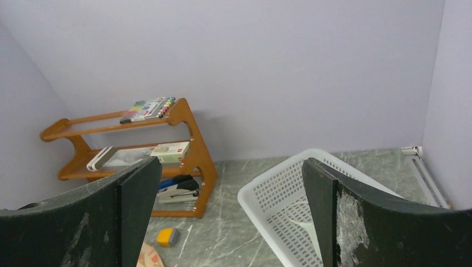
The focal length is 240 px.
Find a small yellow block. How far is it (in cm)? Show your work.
Pixel: (167, 236)
Endpoints: (157, 237), (178, 237)
Span in the image = 178 - 157 = 21 px
Real span ~ 5.8 cm
Distance = focal length * real span / span in the image = 240 * 5.8 / 21 = 66.3 cm
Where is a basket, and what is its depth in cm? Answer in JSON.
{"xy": [269, 194], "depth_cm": 63.0}
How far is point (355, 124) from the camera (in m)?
0.713
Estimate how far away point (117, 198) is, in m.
0.096
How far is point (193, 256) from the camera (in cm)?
60.2
